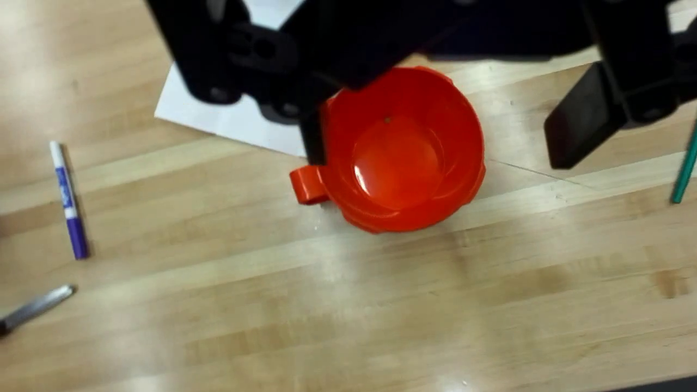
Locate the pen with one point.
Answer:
(686, 166)

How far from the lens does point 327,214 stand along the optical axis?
0.303 m

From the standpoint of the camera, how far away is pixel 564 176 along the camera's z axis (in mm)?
289

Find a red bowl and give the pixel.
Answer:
(403, 163)

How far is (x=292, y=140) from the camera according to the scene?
30.8 centimetres
